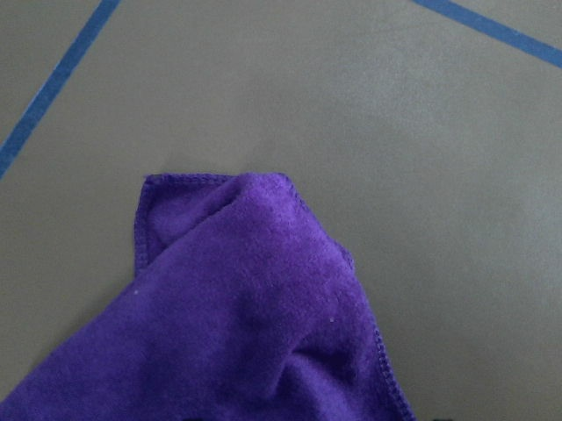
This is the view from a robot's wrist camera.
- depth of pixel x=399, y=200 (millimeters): 208
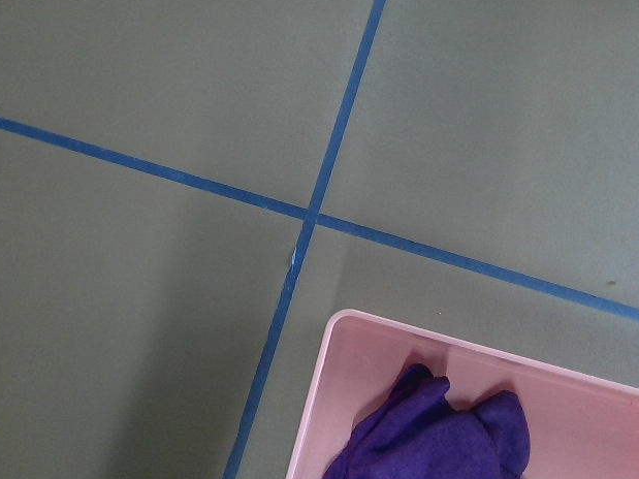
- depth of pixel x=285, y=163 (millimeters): 417
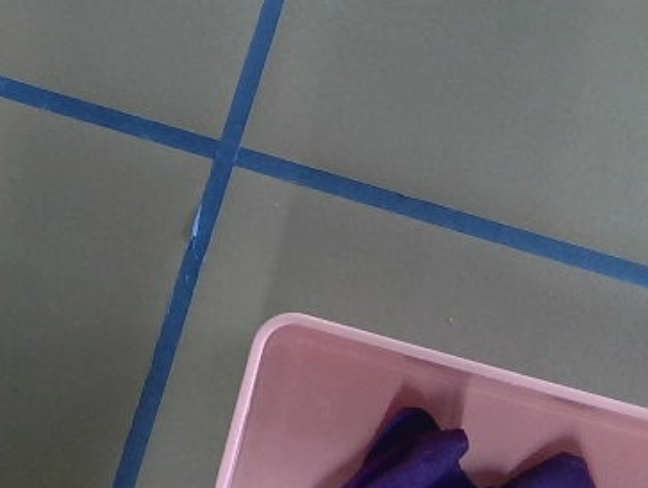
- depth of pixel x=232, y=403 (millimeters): 395
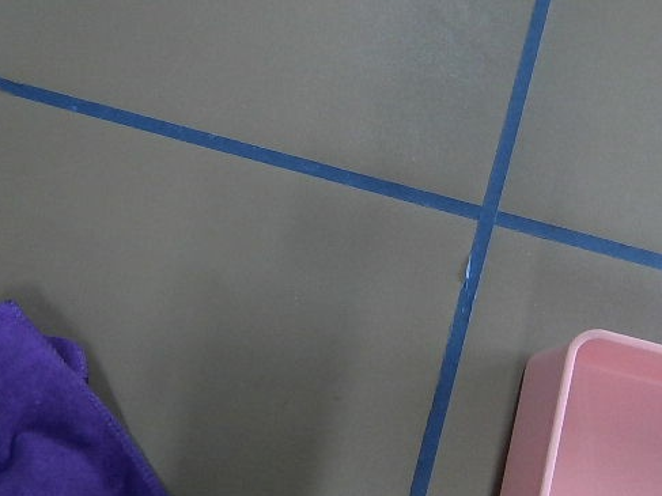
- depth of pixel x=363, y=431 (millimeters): 392
